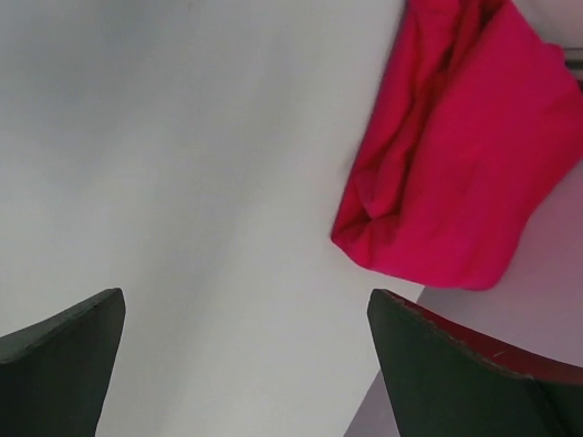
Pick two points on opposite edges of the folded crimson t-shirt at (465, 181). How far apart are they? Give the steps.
Real size ≈ 20.0 cm
Opposite edges: (432, 286), (519, 11)
Size in the image = √((519 − 432)² + (286 − 11)²) = 288 px
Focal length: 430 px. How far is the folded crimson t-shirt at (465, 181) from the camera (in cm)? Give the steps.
Distance from the camera = focal length × real size / size in the image = 430 × 20.0 / 288 = 29.9 cm
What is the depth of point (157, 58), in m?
0.22
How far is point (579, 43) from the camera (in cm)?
35.8
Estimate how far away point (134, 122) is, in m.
0.23
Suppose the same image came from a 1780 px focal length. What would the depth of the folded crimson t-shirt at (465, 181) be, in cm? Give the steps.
Distance from the camera = focal length × real size / size in the image = 1780 × 20.0 / 288 = 123.6 cm
